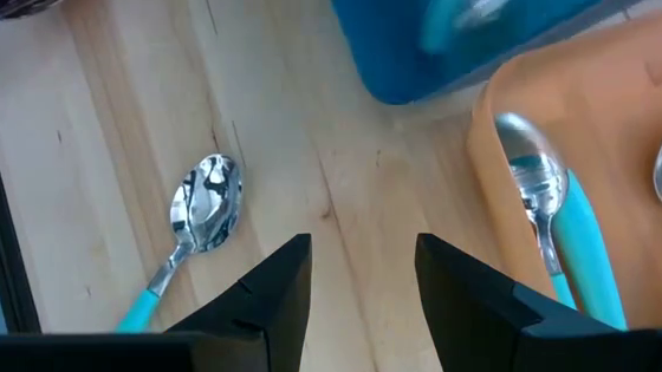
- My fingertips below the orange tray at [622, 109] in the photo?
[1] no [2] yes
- [2]
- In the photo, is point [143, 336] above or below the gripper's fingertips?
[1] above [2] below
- [2]
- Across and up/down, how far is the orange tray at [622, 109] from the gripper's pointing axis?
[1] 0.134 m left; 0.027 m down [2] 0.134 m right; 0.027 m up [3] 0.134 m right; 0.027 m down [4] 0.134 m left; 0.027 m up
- [2]
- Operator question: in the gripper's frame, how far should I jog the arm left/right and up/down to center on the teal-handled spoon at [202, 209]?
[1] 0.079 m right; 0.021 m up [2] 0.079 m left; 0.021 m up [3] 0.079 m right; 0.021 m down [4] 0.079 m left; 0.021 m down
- [4]
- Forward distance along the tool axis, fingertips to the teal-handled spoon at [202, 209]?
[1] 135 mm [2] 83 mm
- [2]
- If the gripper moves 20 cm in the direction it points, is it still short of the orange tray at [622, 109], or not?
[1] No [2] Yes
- [1]
